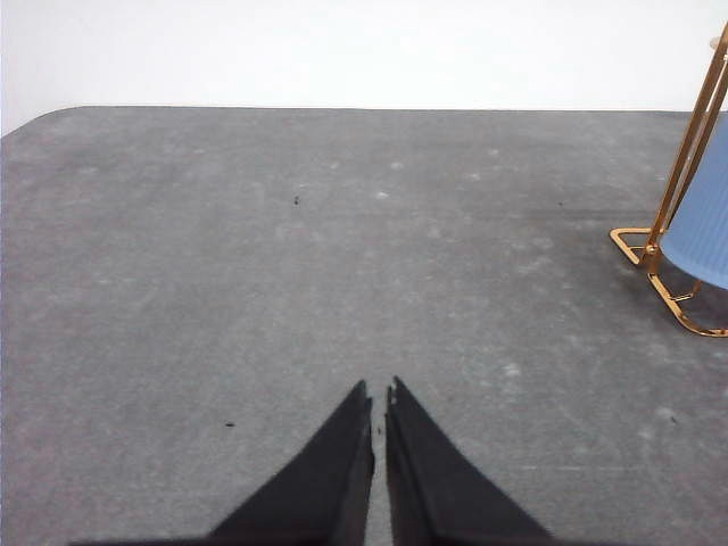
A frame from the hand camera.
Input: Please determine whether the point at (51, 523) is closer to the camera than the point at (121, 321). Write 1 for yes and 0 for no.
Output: 1
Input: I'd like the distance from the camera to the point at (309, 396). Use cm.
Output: Roughly 26.8 centimetres.
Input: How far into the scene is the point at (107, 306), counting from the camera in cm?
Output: Roughly 32.8 centimetres.
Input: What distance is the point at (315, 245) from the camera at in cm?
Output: The depth is 39.5 centimetres.
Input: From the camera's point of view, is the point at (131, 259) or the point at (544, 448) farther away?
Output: The point at (131, 259) is farther.
